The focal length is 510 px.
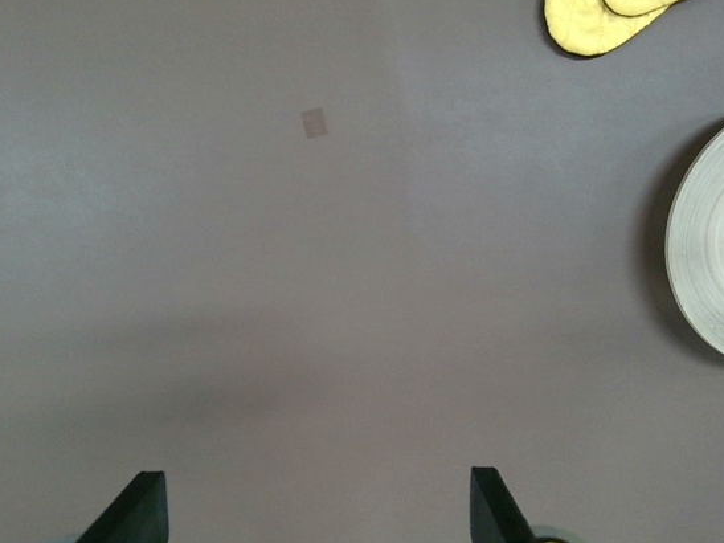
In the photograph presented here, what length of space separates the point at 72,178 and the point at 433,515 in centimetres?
58.5

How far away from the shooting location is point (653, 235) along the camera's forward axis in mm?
586

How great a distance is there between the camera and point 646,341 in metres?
0.600

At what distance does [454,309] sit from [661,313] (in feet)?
0.791

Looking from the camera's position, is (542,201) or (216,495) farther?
(216,495)

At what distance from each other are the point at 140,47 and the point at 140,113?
0.231 ft

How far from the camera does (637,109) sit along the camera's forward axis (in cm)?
56.9

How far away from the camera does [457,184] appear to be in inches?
22.74

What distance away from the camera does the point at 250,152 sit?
57.3 cm

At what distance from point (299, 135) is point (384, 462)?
15.61 inches

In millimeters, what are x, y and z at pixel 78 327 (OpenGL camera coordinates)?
(-335, -66, -595)

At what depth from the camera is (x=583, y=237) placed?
0.585 meters

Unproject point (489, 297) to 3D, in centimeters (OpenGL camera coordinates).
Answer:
(14.6, -3.0, -59.2)

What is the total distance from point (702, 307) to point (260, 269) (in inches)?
19.35

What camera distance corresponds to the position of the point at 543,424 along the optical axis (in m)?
0.611

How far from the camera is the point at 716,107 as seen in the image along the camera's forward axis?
570 mm

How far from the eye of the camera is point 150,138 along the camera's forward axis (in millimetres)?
571

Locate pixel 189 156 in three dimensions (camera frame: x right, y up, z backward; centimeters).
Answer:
(-19.3, 12.8, -57.3)

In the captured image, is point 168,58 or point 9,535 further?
point 9,535

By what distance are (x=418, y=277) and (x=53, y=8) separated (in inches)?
19.56

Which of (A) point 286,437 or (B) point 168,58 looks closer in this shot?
(B) point 168,58
